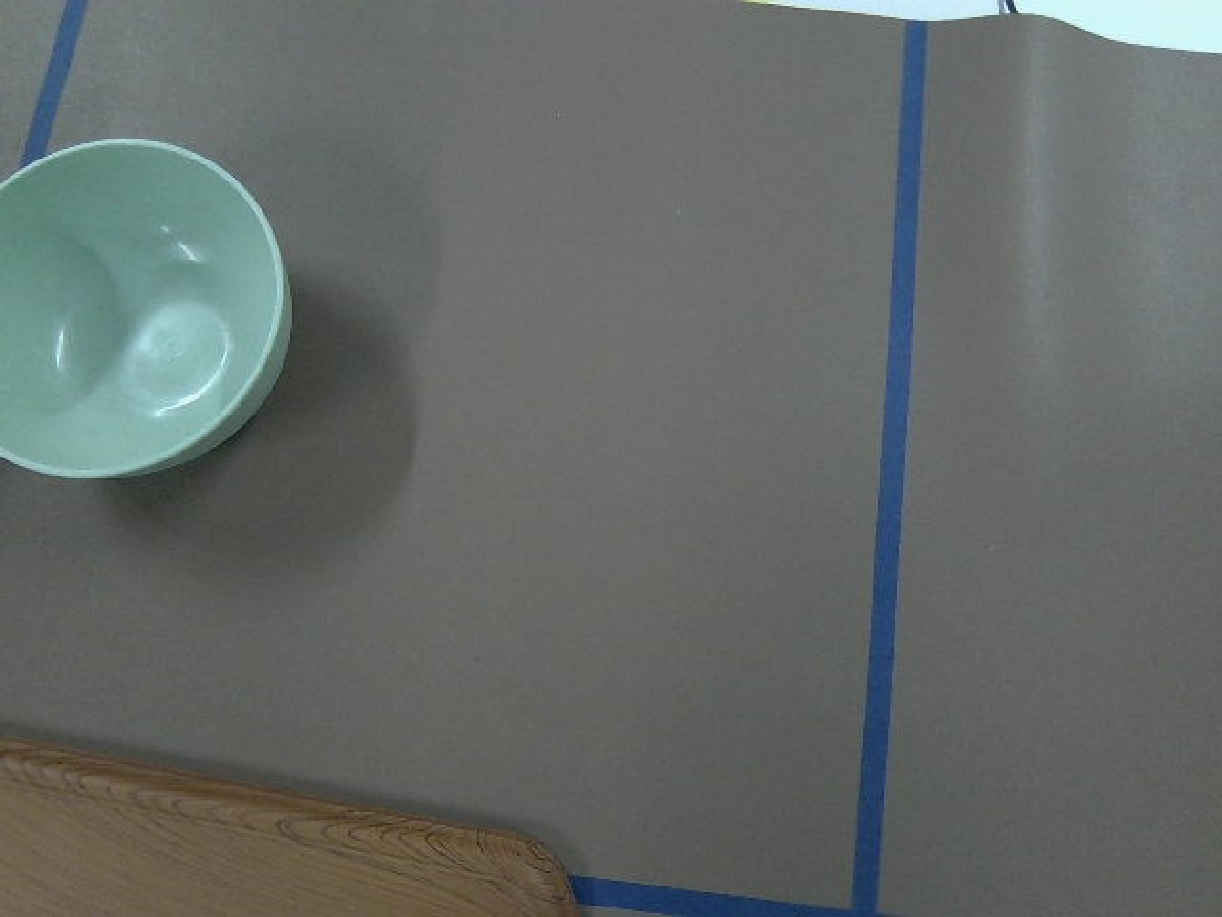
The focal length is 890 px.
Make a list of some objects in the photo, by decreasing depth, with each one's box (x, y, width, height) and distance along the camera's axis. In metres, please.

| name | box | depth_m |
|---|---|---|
| light green bowl | [0, 139, 290, 339] | 0.383 |
| brown wooden board | [0, 737, 577, 180] | 0.339 |

